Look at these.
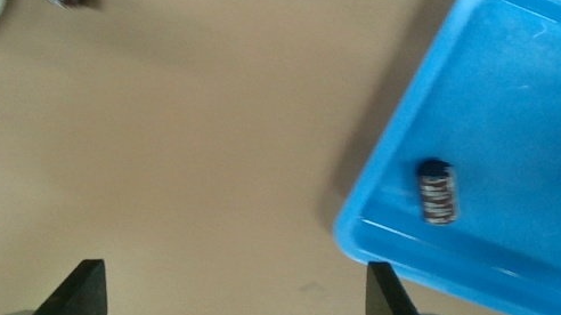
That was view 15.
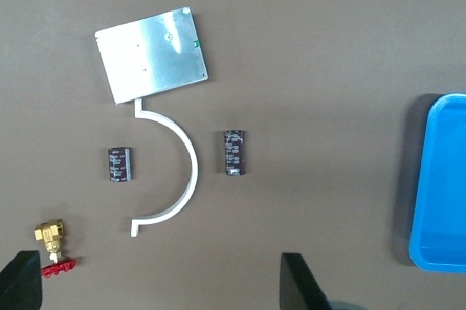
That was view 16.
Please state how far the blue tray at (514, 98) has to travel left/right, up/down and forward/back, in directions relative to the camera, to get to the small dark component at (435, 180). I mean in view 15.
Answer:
2.3 inches left; 2.6 inches down; 0.3 inches forward
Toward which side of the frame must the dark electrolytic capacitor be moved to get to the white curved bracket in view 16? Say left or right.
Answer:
Left
